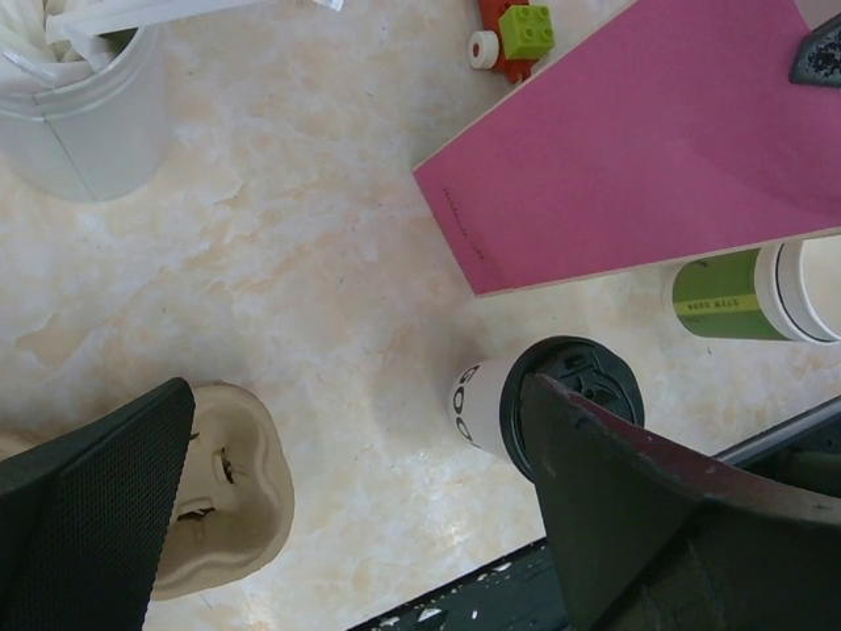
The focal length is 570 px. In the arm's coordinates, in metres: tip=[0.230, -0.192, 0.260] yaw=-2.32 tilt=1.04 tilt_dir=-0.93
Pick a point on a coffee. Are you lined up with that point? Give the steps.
Coffee: at (486, 401)
Where the gripper would land, going straight down: (253, 393)
Offset right in the picture ≈ 0.132 m
Offset up in the picture ≈ -0.004 m
Picture right, in the arm's axes = (cos(yaw), sin(yaw)) = (cos(-2.32), sin(-2.32)) = (-0.681, -0.732)
Picture up, in the arm's axes = (-sin(yaw), cos(yaw)) = (0.732, -0.681)
Move = offset right × picture right + offset up × picture up = 0.132 × (-0.681, -0.732) + (-0.004) × (0.732, -0.681) = (-0.093, -0.094) m
Target = tip + move = (0.230, -0.192) + (-0.093, -0.094) = (0.137, -0.286) m
Length of the move = √((-0.093)² + (-0.094)²) = 0.132 m
Lined up (within 0.02 m)? 0.132 ≥ 0.02, so no
